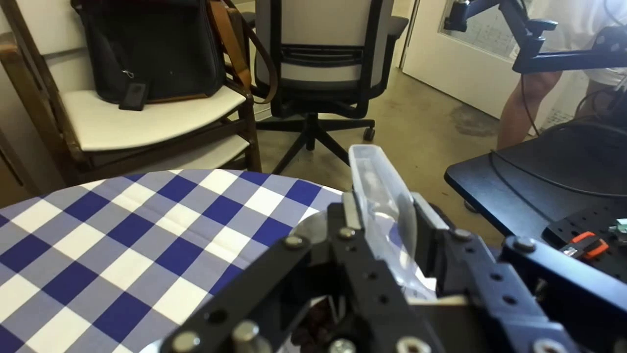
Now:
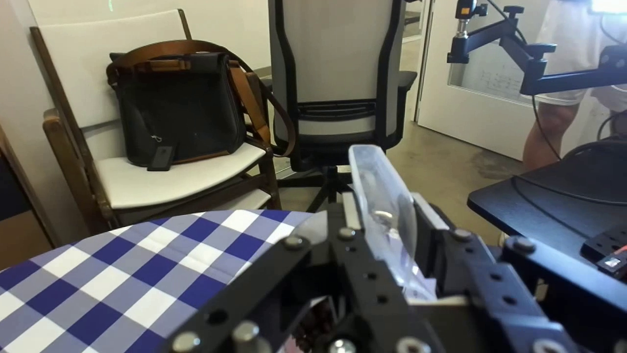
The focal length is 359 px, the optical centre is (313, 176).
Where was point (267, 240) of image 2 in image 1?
[246, 204]
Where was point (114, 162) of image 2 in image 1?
[82, 96]
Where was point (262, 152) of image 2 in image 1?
[242, 98]
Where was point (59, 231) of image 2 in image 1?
[26, 166]
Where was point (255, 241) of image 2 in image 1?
[234, 205]
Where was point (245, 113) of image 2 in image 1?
[224, 53]
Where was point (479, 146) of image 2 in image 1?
[460, 100]
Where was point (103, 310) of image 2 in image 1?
[78, 270]
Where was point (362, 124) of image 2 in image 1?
[347, 72]
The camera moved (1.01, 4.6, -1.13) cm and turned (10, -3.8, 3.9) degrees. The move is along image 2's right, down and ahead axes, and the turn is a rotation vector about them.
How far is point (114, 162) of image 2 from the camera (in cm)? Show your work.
In image 1: (82, 96)
Lens distortion: small
Without the rotation = (82, 96) rotated by (-10, 3.8, -3.9) degrees = (116, 176)
Parallax in y = 176 - 162 = 14 px
Pixels from centre = 176 - 176 = 0 px
Depth = (focal length * move down - pixels from centre * move ahead) / parallax = (359 * 4.6 - 0 * (-1.13)) / 14 = (1651.4 - 0) / 14 = 1651.4 / 14 = 118.0 cm
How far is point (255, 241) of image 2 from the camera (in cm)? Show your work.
In image 1: (234, 205)
Lens distortion: small
Without the rotation = (234, 205) rotated by (-10, 3.8, -3.9) degrees = (261, 274)
Parallax in y = 274 - 241 = 33 px
Pixels from centre = 274 - 176 = 98 px
Depth = (focal length * move down - pixels from centre * move ahead) / parallax = (359 * 4.6 - 98 * (-1.13)) / 33 = (1651.4 - (-110.74)) / 33 = 1762.14 / 33 = 53.4 cm
